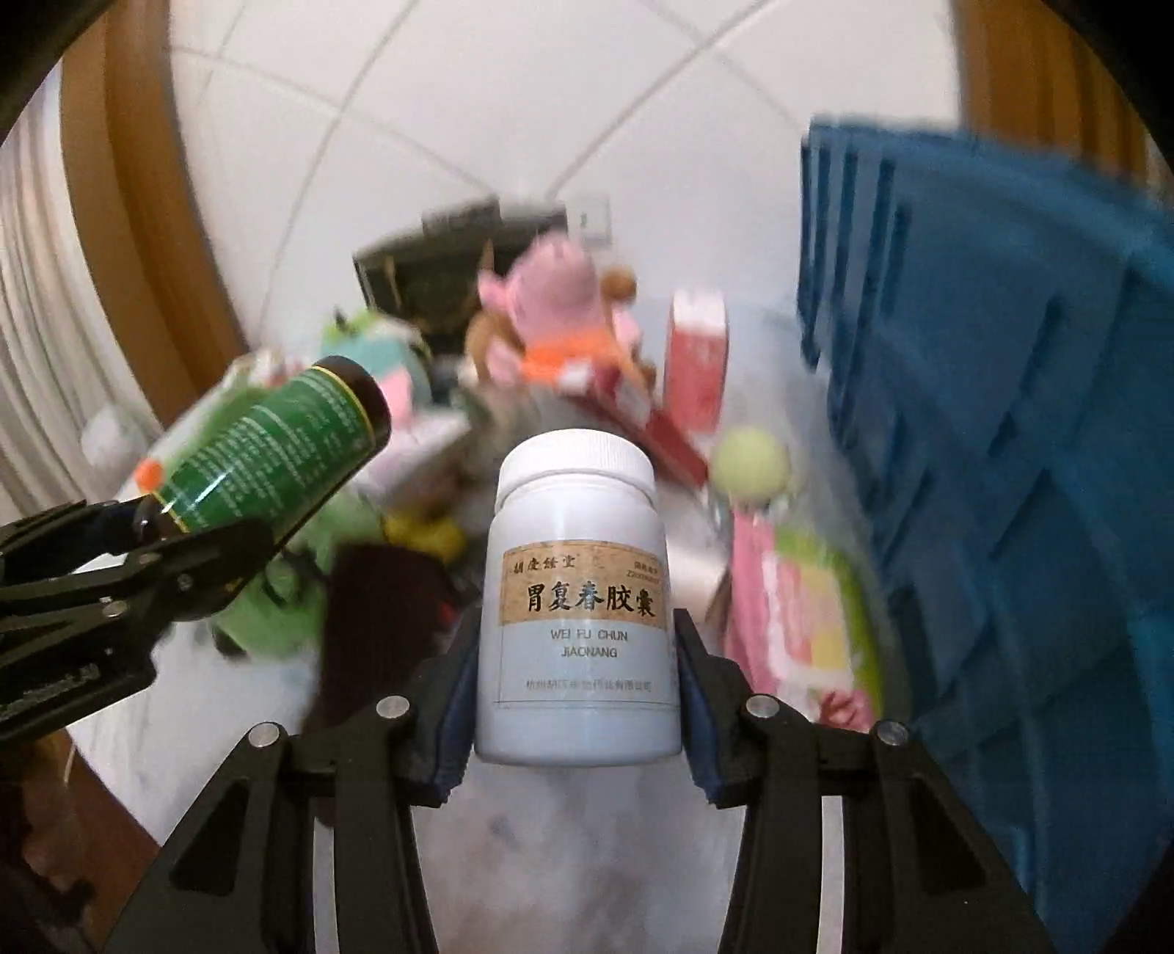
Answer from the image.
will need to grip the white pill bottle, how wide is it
4.3cm
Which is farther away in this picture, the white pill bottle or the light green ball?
The light green ball
